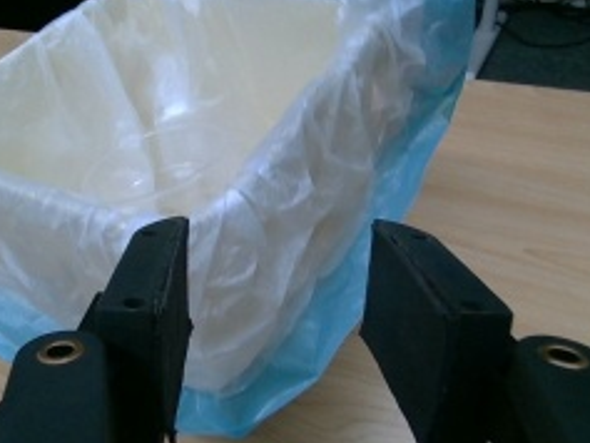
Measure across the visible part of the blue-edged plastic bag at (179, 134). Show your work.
True size: about 18.8 cm
Edges: (0, 61), (382, 218)
Apparent size = sqrt((382 - 0)^2 + (218 - 61)^2) = 413 px
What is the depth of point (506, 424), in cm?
7.0
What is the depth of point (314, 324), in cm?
19.7
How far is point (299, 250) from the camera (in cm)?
16.8
